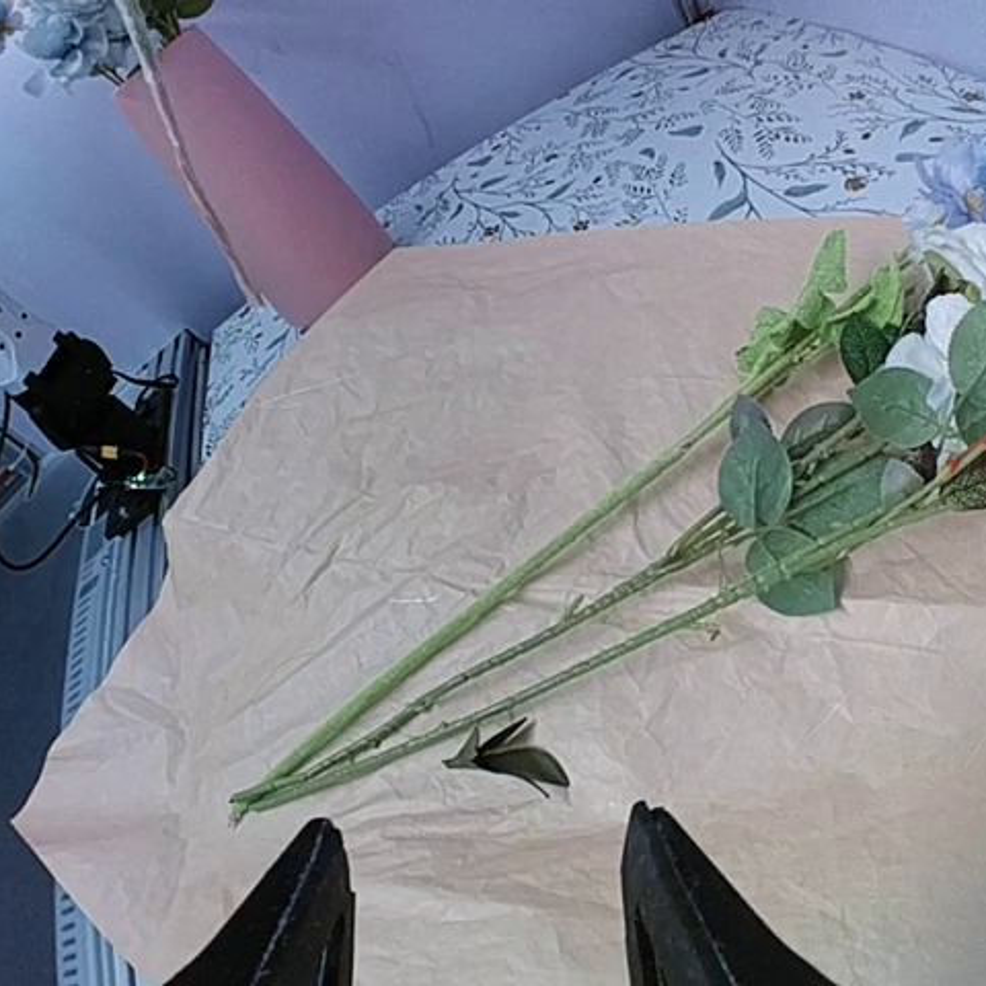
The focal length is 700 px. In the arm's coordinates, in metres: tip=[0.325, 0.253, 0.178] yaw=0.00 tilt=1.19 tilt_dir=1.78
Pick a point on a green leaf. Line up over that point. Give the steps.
Green leaf: at (754, 481)
Spot straight below the gripper: (706, 907)
Error right in the image ≈ 0.053 m
Error up in the image ≈ 0.153 m
Image right, in the arm's axes = (cos(yaw), sin(yaw)) = (cos(0.00), sin(0.00)) = (1.000, 0.000)
Image up, in the arm's axes = (-sin(yaw), cos(yaw)) = (0.000, 1.000)
Move = error right × image right + error up × image up = 0.053 × (1.000, 0.000) + 0.153 × (0.000, 1.000) = (0.053, 0.153) m
Goal = tip + move = (0.325, 0.253) + (0.053, 0.153) = (0.378, 0.406) m
Distance to move = √(0.053² + 0.153²) = 0.162 m
Lined up already (within 0.02 m)? 0.162 ≥ 0.02, so no
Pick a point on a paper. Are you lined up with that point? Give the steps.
Paper: at (900, 769)
Spot straight below the gripper: (706, 907)
Error right in the image ≈ 0.076 m
Error up in the image ≈ 0.031 m
Image right, in the arm's axes = (cos(yaw), sin(yaw)) = (cos(0.00), sin(0.00)) = (1.000, 0.000)
Image up, in the arm's axes = (-sin(yaw), cos(yaw)) = (0.000, 1.000)
Move = error right × image right + error up × image up = 0.076 × (1.000, 0.000) + 0.031 × (0.000, 1.000) = (0.076, 0.031) m
Goal = tip + move = (0.325, 0.253) + (0.076, 0.031) = (0.401, 0.284) m
Distance to move = √(0.076² + 0.031²) = 0.082 m
Lined up (within 0.02 m)? 0.082 ≥ 0.02, so no
